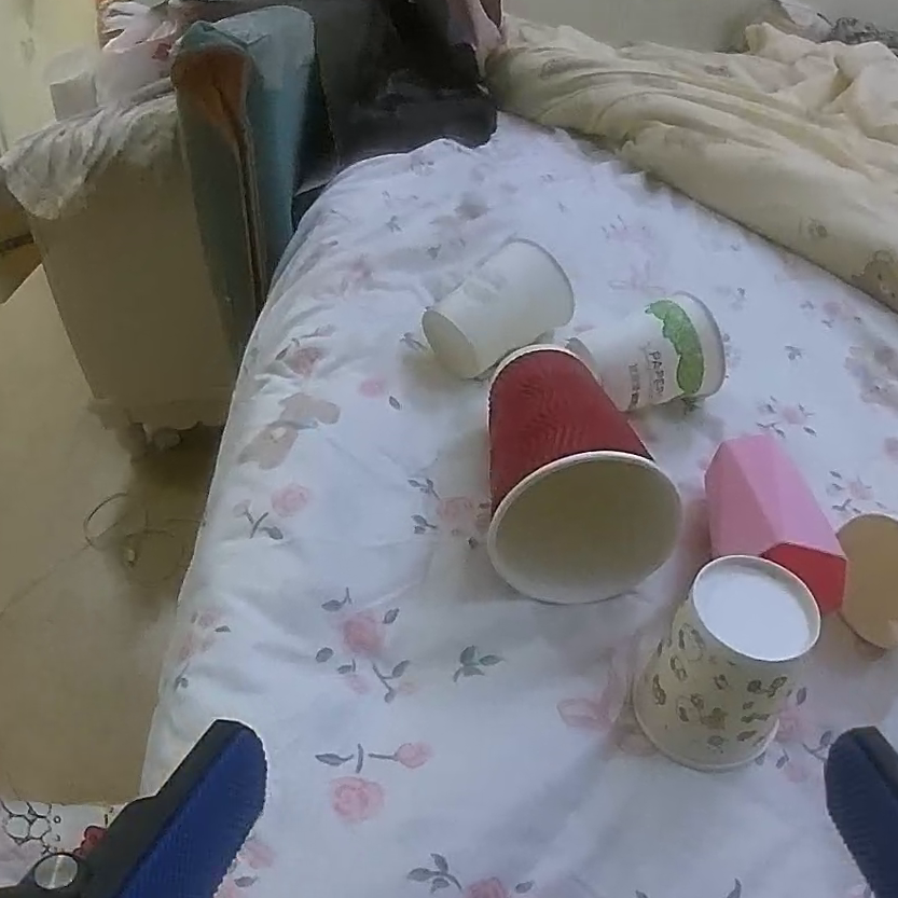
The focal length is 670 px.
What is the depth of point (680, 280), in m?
0.547
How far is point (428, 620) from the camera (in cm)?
30.5
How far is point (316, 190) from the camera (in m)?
0.549
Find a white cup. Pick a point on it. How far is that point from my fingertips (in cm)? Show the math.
Where the fingertips would meet: at (541, 713), depth: about 13.1 cm
White cup: at (517, 293), depth: about 39.6 cm
Ahead = object depth - fingertip depth = 39.6 - 13.1 = 26.5 cm
Right of the fingertips: about -1.5 cm
Down from the fingertips: about -18.8 cm
Straight-line distance = sqrt(ahead^2 + right^2 + down^2) = sqrt(26.5^2 + (-1.5)^2 + (-18.8)^2) = 32.5 cm
